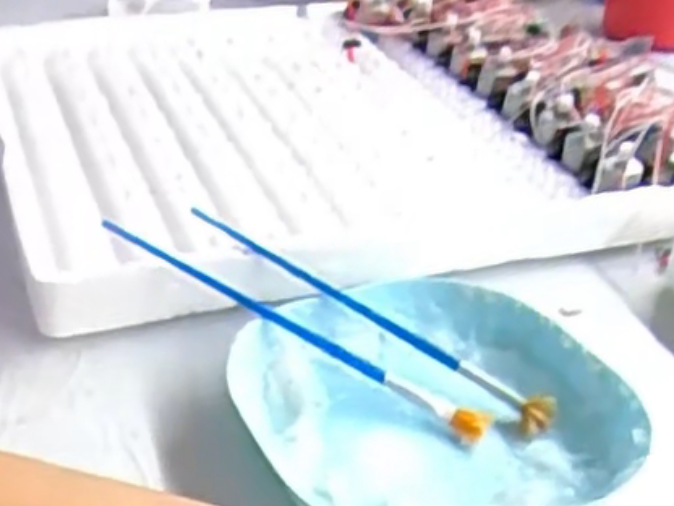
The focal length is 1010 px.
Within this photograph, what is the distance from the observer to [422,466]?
359mm

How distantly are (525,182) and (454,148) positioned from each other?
0.138ft

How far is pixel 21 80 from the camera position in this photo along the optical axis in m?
0.590

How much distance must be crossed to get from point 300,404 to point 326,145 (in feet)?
0.599

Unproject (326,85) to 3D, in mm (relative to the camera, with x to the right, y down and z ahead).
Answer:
(-6, -96, 581)

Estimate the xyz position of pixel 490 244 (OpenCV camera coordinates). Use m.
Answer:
(0.069, -0.004, 0.468)

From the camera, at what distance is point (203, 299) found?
0.405m

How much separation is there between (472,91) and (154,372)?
28.2cm

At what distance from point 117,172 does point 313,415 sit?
0.575 feet

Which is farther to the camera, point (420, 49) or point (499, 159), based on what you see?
point (420, 49)

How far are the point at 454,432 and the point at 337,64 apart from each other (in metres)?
0.301

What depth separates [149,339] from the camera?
40.6 centimetres

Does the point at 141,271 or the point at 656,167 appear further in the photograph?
the point at 656,167

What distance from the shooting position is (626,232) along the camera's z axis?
48.4cm

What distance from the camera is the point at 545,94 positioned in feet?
1.782

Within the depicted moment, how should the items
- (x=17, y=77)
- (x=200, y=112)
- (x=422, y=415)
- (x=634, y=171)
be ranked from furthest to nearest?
(x=17, y=77), (x=200, y=112), (x=634, y=171), (x=422, y=415)

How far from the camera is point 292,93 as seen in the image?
58.6 centimetres

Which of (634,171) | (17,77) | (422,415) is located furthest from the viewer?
(17,77)

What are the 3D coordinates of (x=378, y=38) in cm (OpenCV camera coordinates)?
(2.6, -13.5, 63.9)

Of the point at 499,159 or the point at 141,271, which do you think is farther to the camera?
the point at 499,159

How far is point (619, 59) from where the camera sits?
553 millimetres

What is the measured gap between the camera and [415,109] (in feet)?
1.881

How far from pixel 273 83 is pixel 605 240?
0.209 metres
